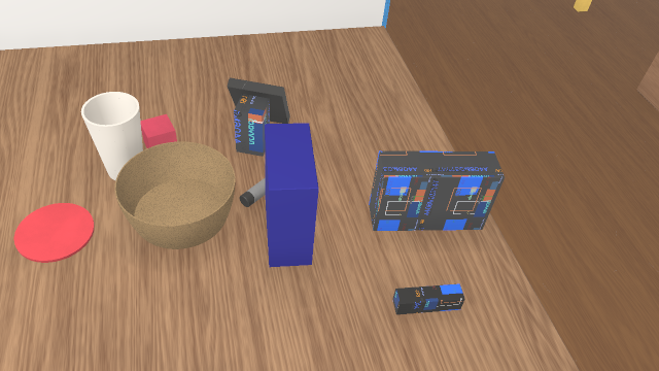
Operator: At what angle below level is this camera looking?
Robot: 46 degrees
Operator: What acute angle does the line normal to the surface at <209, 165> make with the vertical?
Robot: 78 degrees
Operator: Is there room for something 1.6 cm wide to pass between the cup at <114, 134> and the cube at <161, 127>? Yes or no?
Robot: No
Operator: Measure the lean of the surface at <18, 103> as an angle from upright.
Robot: 90 degrees
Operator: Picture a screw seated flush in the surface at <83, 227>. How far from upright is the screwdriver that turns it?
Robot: 0 degrees
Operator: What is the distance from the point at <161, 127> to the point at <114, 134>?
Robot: 10.1 cm
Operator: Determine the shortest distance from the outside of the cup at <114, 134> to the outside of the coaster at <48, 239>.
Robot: 5.9 cm
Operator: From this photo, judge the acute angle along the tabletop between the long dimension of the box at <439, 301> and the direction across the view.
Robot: 8 degrees
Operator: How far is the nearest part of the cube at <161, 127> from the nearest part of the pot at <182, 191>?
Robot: 4.3 cm
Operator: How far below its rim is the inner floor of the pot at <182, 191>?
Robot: 5.7 cm
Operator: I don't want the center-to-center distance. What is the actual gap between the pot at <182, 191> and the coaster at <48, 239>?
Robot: 4.4 cm
